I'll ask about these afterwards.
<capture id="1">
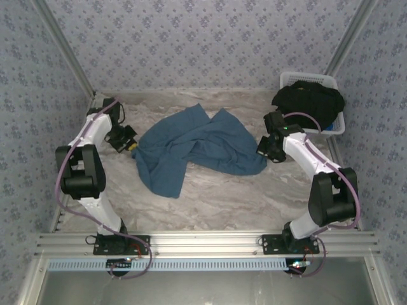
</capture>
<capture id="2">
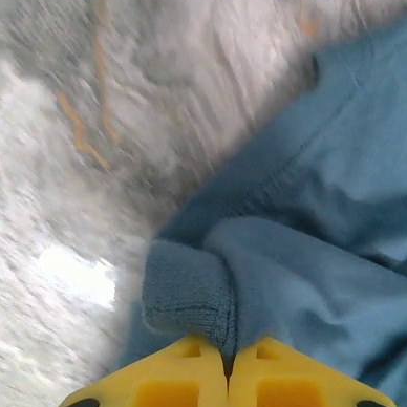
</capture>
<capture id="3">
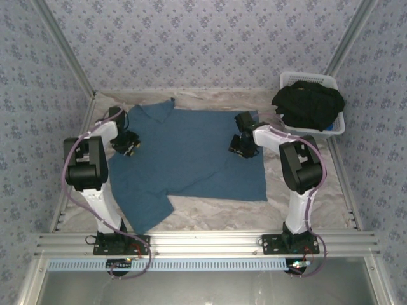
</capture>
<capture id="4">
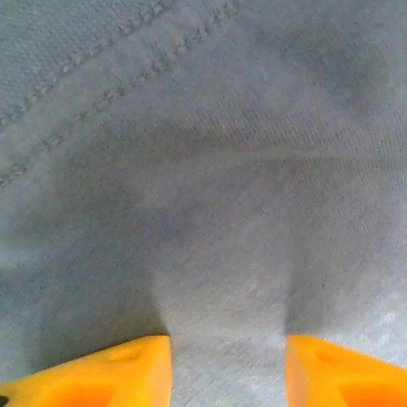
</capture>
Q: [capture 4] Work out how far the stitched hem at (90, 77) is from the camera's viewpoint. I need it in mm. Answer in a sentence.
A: Its depth is about 70 millimetres.
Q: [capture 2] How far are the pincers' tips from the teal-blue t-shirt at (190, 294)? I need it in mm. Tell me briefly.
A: Looks like 17 millimetres.
